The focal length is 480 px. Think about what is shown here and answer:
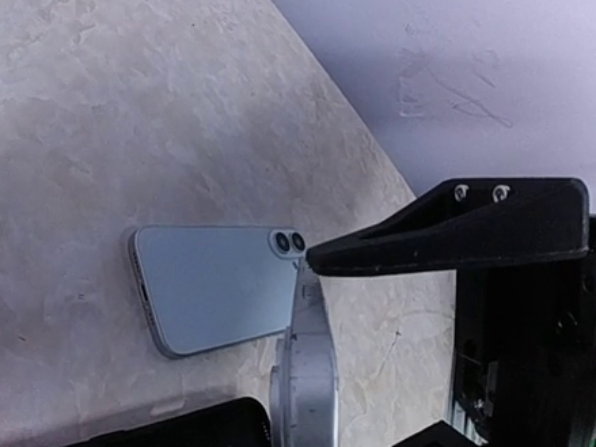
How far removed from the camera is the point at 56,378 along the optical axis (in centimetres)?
17.6

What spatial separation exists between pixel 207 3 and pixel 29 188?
28.5 centimetres

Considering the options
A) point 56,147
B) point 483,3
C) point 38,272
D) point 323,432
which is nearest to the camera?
point 323,432

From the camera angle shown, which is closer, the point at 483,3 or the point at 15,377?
the point at 15,377

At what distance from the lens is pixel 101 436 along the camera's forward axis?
0.176m

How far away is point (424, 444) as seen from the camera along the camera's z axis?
162mm

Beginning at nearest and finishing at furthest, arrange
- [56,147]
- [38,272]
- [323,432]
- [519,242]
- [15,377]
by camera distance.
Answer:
[323,432], [519,242], [15,377], [38,272], [56,147]

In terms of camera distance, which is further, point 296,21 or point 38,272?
point 296,21

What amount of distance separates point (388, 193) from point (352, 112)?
0.363ft

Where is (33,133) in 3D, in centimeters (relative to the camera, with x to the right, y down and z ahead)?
(-13.5, -4.6, 21.7)

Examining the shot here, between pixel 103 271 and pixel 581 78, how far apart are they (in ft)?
1.965

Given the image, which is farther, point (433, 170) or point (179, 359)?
point (433, 170)

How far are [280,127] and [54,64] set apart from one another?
8.29 inches

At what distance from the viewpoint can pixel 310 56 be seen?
0.545 meters

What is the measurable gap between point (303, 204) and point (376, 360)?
0.139 metres

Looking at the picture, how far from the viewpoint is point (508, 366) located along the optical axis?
0.162 metres

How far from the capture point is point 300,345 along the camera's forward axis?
7.8cm

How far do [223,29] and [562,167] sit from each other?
1.618ft

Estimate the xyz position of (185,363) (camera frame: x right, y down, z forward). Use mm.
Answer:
(-57, 71, 232)

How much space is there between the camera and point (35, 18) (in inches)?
9.63

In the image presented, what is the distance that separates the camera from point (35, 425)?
159 millimetres

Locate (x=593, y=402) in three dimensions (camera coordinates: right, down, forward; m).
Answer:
(0.097, 0.058, 0.129)

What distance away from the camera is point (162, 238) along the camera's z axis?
25.0 cm
